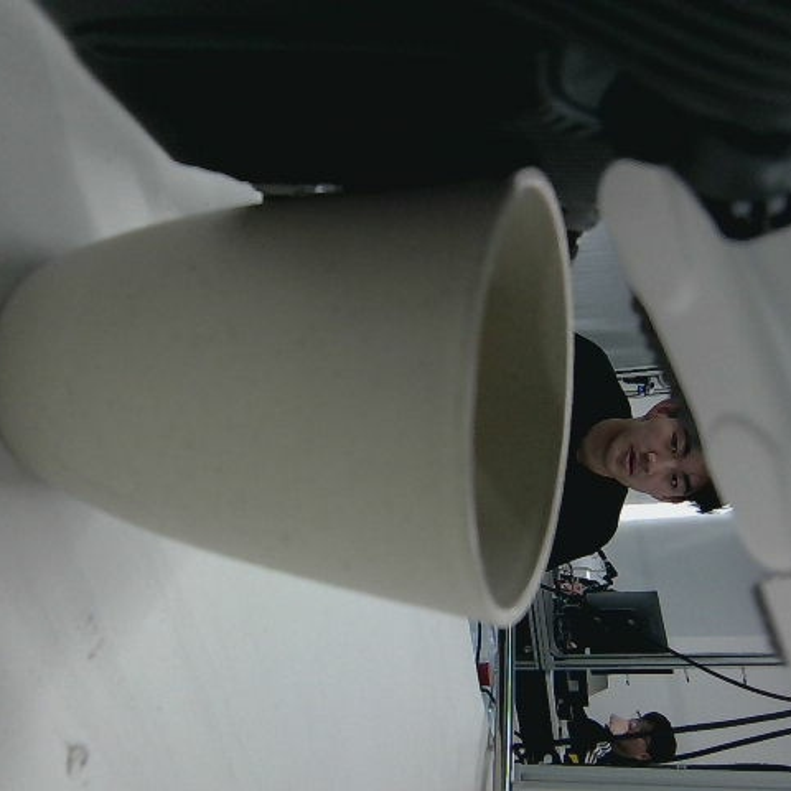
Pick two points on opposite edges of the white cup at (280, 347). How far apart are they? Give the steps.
True size: about 6.2 cm
Opposite edges: (280, 201), (280, 569)
Size in pixels = 569 - 201 = 368 px
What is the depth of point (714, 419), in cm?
11.0
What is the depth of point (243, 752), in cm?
24.9
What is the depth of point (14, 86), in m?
0.170
